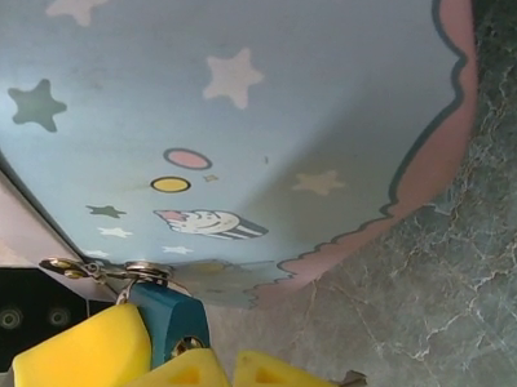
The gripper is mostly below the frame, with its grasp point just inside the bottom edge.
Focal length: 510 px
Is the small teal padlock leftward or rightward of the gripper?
Left for the small teal padlock.
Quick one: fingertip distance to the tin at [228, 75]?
6.0 centimetres.
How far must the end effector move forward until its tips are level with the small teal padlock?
Roughly 1.8 centimetres ahead of the tips.
